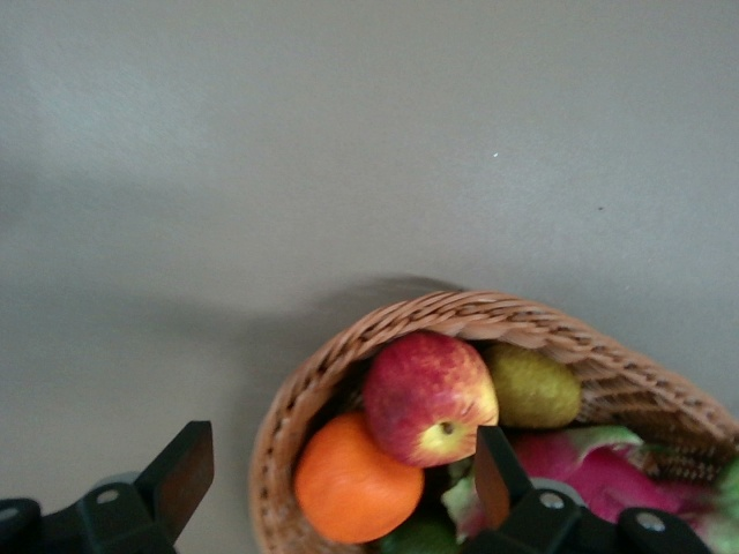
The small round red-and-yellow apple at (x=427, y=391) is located 0.067 m from the end effector's fingertips.
